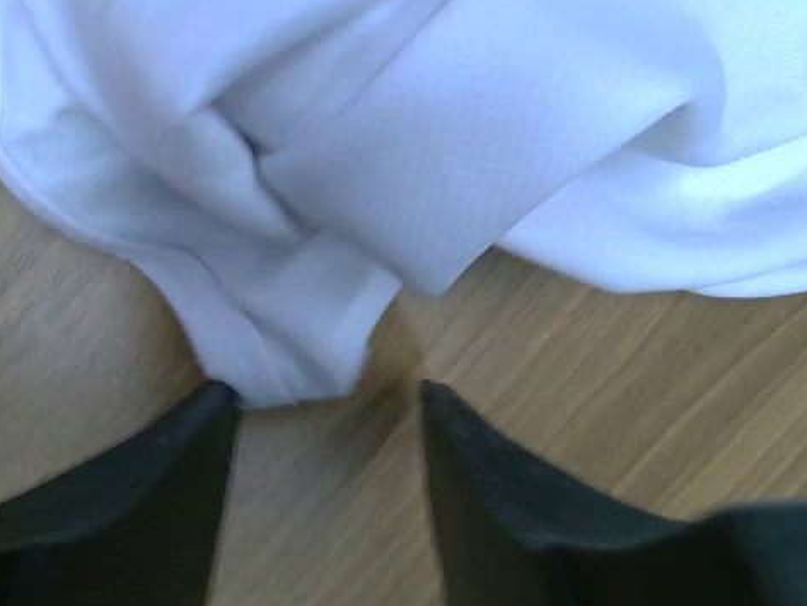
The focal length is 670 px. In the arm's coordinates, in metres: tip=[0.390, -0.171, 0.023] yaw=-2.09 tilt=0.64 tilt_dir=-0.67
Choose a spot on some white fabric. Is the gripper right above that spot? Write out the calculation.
White fabric: pixel (289, 104)
Spot straight below the gripper: (326, 393)
Gap right in the picture ≈ -0.007 m
Gap up in the picture ≈ 0.059 m
Picture right, in the arm's axes = (cos(yaw), sin(yaw)) = (cos(-2.09), sin(-2.09)) = (-0.496, -0.868)
Picture up, in the arm's axes = (-sin(yaw), cos(yaw)) = (0.868, -0.496)
Move = gap right × picture right + gap up × picture up = -0.007 × (-0.496, -0.868) + 0.059 × (0.868, -0.496) = (0.055, -0.023) m
Goal = tip + move = (0.390, -0.171) + (0.055, -0.023) = (0.445, -0.194) m
Length of the move = √(0.055² + (-0.023)²) = 0.060 m
Lined up (within 0.02 m)? 0.060 ≥ 0.02, so no
